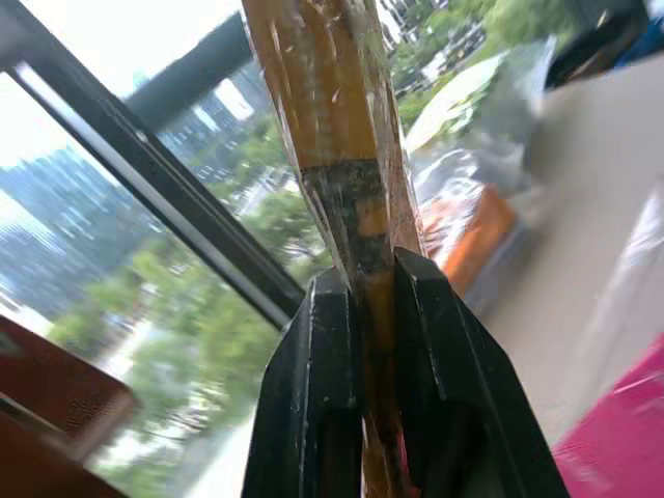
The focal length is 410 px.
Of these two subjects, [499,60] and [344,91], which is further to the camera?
[499,60]

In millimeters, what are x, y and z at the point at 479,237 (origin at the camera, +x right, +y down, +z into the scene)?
(146, -13, 404)

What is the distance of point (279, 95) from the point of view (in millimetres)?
71

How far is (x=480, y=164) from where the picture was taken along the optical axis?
1.542 ft

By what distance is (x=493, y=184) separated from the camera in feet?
1.558

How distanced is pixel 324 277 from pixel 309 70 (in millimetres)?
37

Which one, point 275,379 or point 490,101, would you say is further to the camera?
point 490,101

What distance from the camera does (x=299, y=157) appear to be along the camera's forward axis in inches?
2.88

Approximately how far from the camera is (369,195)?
0.236 ft

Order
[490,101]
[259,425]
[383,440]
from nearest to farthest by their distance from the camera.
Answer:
1. [259,425]
2. [383,440]
3. [490,101]

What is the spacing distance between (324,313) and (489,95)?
51.4 centimetres

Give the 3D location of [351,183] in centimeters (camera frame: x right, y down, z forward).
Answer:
(0.3, -1.2, 7.1)

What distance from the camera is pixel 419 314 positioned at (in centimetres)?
6.7

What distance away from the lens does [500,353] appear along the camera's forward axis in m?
0.064

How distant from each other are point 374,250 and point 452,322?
0.060 feet

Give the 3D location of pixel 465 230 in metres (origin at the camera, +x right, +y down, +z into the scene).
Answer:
(0.129, -0.019, 0.397)

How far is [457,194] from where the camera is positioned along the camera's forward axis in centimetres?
46.4

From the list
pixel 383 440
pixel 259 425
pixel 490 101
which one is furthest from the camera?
pixel 490 101

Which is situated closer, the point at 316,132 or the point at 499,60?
the point at 316,132

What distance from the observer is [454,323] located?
2.60 inches
